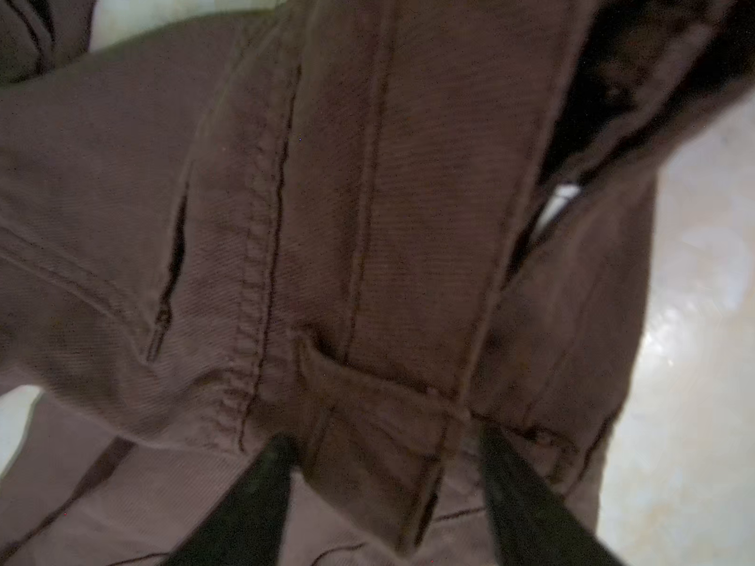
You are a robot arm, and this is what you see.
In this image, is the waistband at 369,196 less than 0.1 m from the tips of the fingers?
Yes.
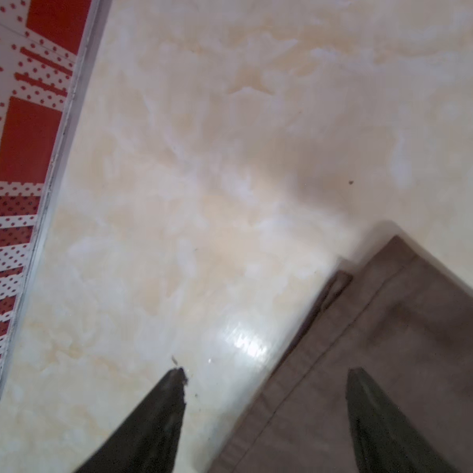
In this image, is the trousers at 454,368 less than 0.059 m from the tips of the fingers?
No.
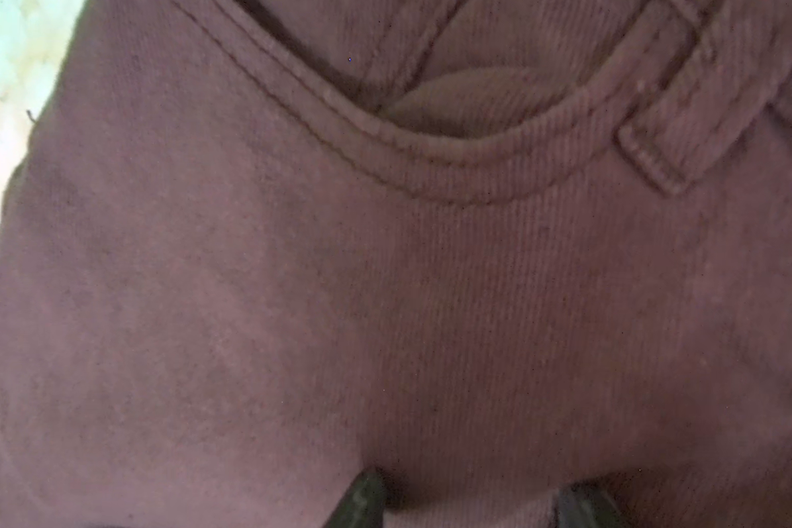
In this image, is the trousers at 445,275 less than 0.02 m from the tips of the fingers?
No.
